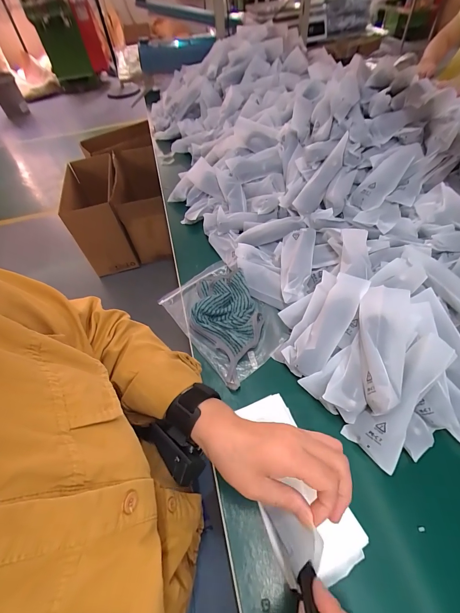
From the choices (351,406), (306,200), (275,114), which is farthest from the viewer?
(275,114)

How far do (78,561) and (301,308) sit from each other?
1.206 ft

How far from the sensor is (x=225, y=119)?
82.0 centimetres

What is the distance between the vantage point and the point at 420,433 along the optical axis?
333 mm

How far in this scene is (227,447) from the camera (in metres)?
0.258

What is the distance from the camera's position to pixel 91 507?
176 millimetres

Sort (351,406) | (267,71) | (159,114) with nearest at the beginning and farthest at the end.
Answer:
(351,406)
(267,71)
(159,114)

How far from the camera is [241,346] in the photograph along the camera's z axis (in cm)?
42.6

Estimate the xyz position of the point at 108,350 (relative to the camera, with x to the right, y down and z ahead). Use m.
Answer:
(-0.136, 0.049, 0.323)

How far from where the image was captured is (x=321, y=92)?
2.060 feet

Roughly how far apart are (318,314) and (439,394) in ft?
0.535

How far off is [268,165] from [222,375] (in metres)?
0.455

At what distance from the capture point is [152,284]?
67.05 inches

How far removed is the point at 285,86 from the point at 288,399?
0.803 metres

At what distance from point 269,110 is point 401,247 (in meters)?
0.484

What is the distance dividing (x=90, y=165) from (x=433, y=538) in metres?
2.086

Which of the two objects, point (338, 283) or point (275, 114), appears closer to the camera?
point (338, 283)

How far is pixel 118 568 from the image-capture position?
0.175m

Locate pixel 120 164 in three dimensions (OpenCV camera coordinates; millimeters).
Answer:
(-677, -879, 1775)

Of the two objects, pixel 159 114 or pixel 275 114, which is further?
pixel 159 114

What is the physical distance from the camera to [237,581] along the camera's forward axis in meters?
0.280

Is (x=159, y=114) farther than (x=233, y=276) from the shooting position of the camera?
Yes

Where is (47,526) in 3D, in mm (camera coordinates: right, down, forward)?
(-99, 119, 156)
